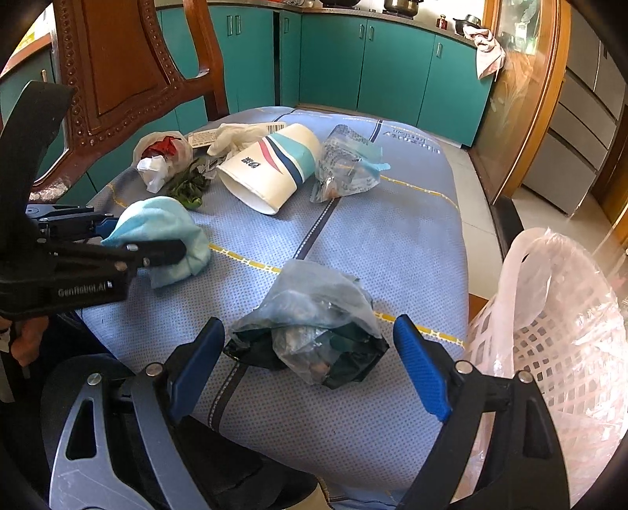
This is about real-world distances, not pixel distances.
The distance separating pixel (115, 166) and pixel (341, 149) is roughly 66.8 centimeters.
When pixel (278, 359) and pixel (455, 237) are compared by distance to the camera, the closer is pixel (278, 359).
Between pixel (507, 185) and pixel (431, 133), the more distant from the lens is pixel (431, 133).
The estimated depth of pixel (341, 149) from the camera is 18.5 centimeters.
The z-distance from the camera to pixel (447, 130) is 127.2 centimeters.
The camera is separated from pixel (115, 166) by 47.7 centimeters.
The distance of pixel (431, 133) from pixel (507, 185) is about 71.4 centimeters.
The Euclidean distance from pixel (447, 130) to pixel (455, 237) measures 155.8 centimeters.
